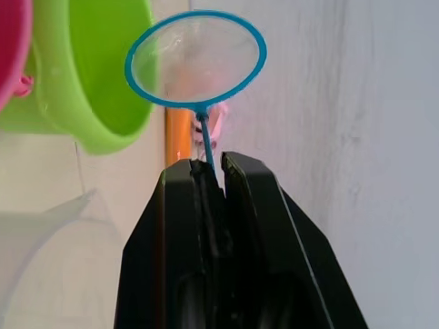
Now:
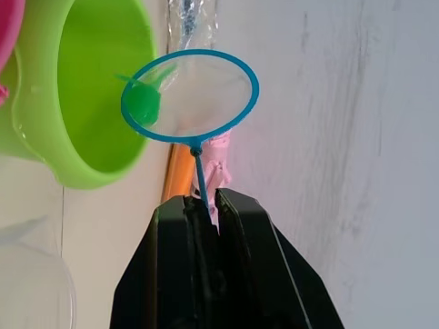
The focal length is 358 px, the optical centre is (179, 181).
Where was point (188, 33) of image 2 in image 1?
out of view
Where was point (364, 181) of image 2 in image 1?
[359, 90]
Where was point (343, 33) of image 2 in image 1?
out of view
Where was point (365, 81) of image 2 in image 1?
out of view
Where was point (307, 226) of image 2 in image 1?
[308, 143]
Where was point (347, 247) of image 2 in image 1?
[348, 157]
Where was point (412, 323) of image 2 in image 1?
[413, 216]
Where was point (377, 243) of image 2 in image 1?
[376, 148]
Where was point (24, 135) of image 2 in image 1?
[51, 116]
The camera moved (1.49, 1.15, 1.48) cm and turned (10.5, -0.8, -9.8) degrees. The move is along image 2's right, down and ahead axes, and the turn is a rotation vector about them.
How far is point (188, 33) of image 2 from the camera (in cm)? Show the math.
Match in image 1: out of view, so can't triangulate
Estimated depth ≈ 48.2 cm
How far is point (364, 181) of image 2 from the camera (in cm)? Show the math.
Match in image 1: (359, 90)
Lens distortion: small
With the camera's turn undone = (359, 90) rotated by (-10.5, 0.8, 9.8) degrees = (369, 188)
Shift in y = 188 − 181 = 7 px, too small to triangulate
Estimated depth ≈ 56.3 cm
